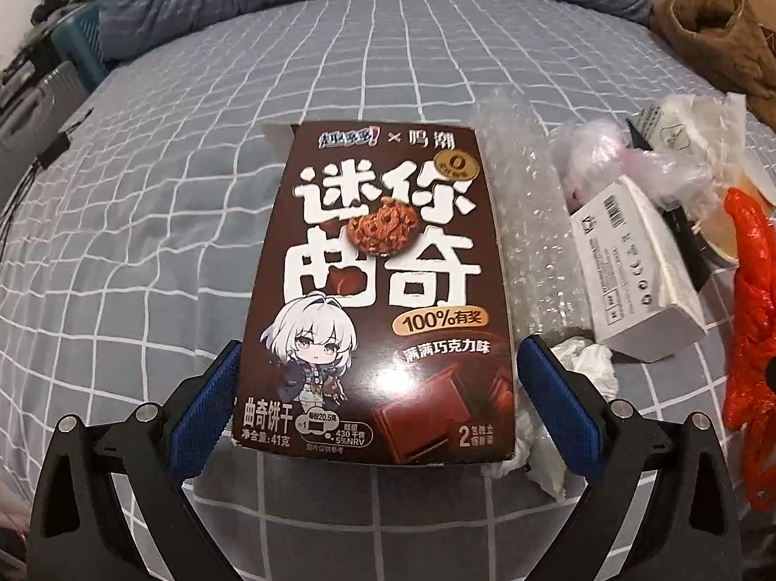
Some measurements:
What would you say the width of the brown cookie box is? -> 81 mm
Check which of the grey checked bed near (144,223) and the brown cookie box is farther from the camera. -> the grey checked bed
